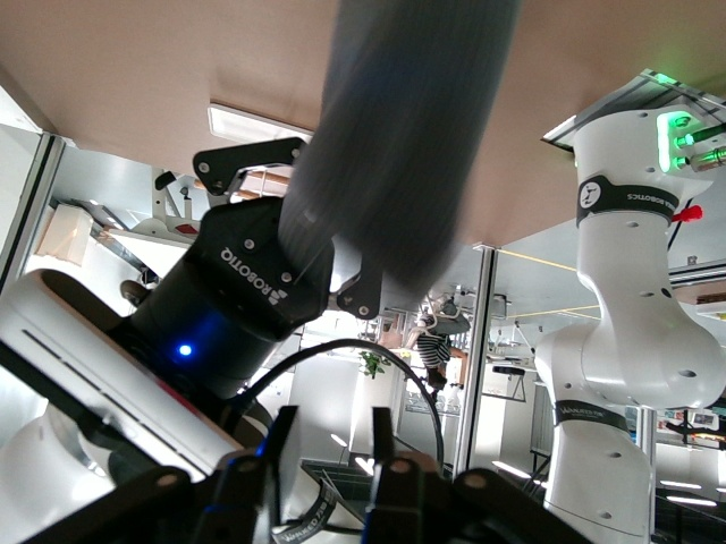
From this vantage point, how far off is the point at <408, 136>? About 168 mm
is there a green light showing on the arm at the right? Yes, it's lit green.
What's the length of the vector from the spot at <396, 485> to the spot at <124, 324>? About 185 mm
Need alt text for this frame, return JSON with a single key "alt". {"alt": "Upside-down wrist camera view of a lab with white robot arms, a black gripper and a blurry grey object in front"}
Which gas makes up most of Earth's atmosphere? Nitrogen
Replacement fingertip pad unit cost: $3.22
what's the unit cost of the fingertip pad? $3.22
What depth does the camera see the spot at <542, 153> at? About 748 mm
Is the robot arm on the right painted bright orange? No, it's white.
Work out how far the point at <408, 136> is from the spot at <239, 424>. About 175 mm
